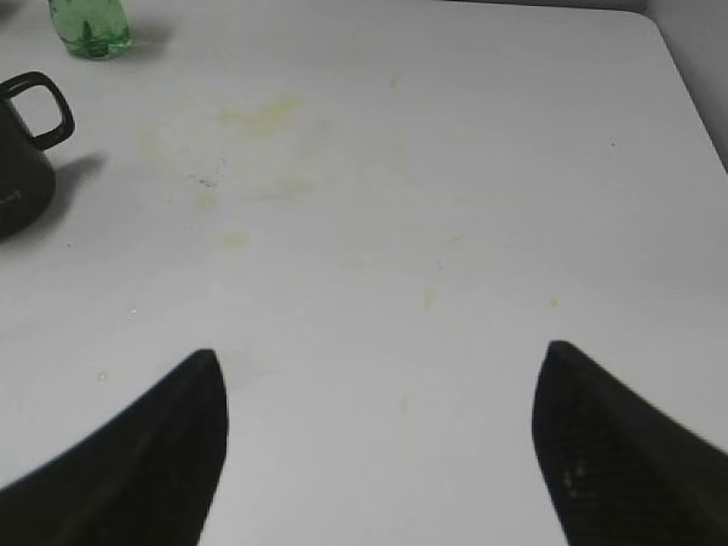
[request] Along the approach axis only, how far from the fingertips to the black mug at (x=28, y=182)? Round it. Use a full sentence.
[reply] Measured along the approach axis, the fingertips are short of the black mug at (x=28, y=182) by 29cm.
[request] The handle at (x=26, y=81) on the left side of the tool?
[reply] yep
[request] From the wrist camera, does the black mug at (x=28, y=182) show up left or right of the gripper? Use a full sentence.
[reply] In this image, the black mug at (x=28, y=182) sits on the gripper's left.
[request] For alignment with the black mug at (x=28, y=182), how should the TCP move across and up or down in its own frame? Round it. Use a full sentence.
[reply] The alignment correction needed for the black mug at (x=28, y=182) in the gripper's frame is 23cm to the left and 4cm down.
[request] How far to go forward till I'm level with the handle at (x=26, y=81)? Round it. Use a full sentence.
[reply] Looking down the gripper's axis, the fingertips are behind the handle at (x=26, y=81) by 31cm.
